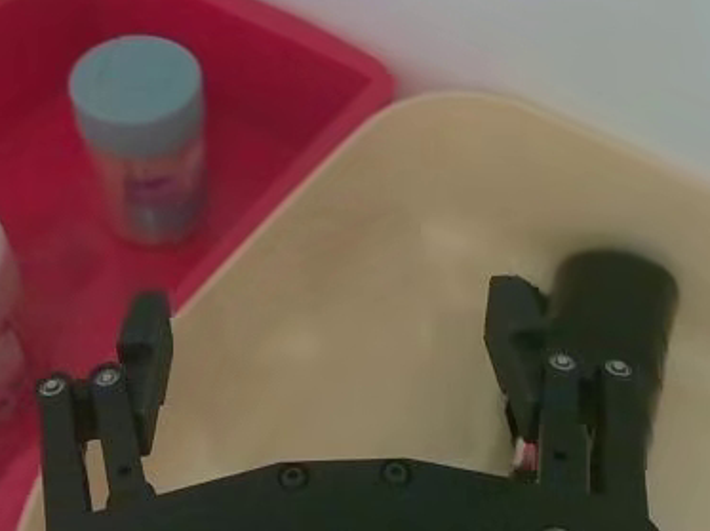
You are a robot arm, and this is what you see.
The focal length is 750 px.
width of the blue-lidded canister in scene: 4 cm.
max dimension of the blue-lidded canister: 9 cm.
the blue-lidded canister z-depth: 28 cm.
